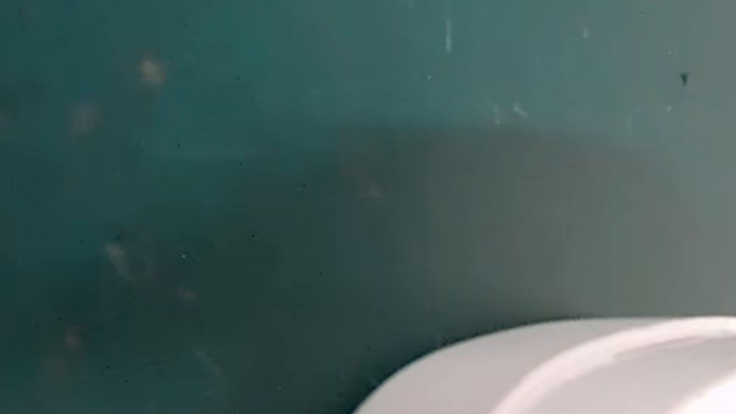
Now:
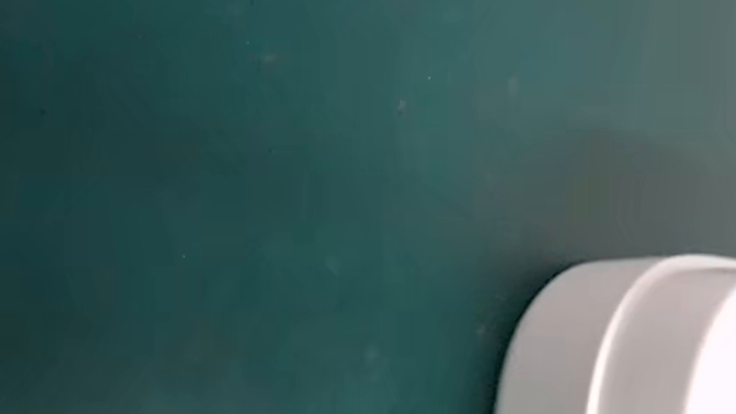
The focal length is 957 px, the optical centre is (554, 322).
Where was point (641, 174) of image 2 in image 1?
[461, 182]
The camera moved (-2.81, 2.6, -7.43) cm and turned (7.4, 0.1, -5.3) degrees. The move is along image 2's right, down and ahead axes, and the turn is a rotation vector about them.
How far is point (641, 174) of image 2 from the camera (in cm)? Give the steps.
In image 1: (461, 182)
Lens distortion: small, but non-square pixels can throw off triangulation
Depth by eye ≈ 19.1 cm
